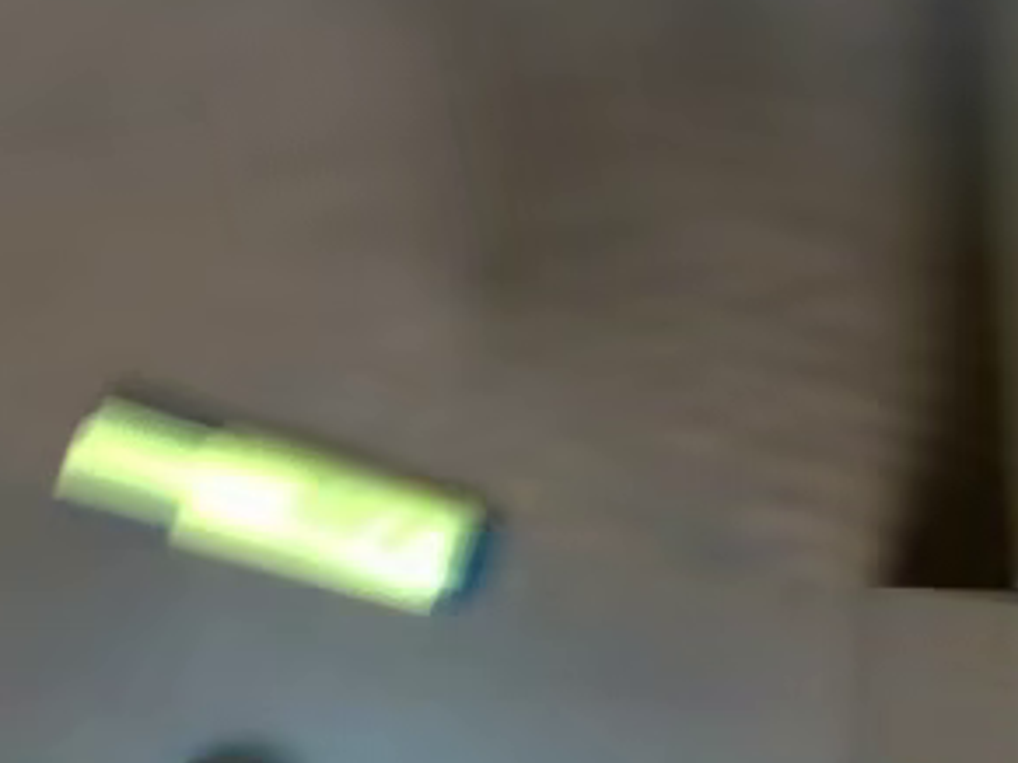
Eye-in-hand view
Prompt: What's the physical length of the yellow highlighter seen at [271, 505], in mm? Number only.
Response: 121

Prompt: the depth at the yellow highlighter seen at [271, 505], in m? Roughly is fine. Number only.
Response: 0.31

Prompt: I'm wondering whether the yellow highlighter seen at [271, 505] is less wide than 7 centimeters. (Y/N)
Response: Y

